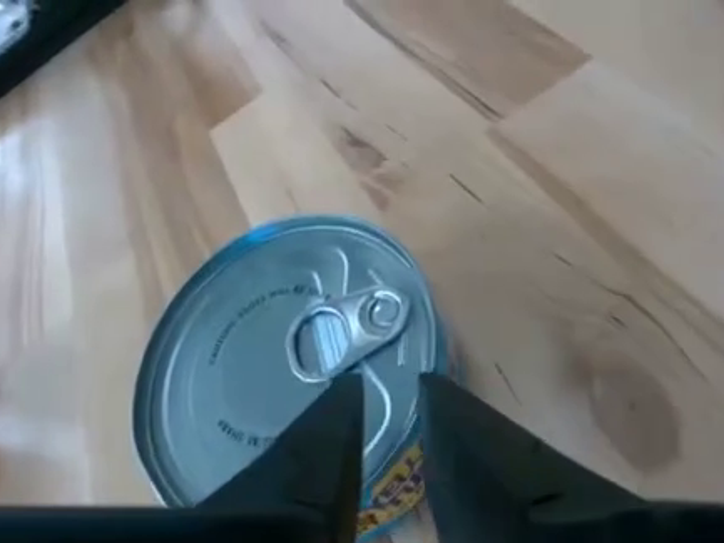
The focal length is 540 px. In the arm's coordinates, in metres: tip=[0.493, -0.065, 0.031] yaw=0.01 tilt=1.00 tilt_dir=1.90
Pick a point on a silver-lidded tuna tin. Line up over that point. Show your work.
Silver-lidded tuna tin: at (303, 308)
Going straight down, the gripper lands at: (452, 455)
Offset right in the image: about -0.030 m
Offset up in the image: about 0.037 m
Image right, in the arm's axes = (cos(yaw), sin(yaw)) = (cos(0.01), sin(0.01)) = (1.000, 0.010)
Image up, in the arm's axes = (-sin(yaw), cos(yaw)) = (-0.010, 1.000)
Move = offset right * image right + offset up * image up = -0.030 * (1.000, 0.010) + 0.037 * (-0.010, 1.000) = (-0.030, 0.037) m
Goal = tip + move = (0.493, -0.065) + (-0.030, 0.037) = (0.463, -0.028) m
Distance to move = sqrt((-0.030)^2 + 0.037^2) = 0.048 m
Lined up already (within 0.02 m)? 0.048 >= 0.02, so no
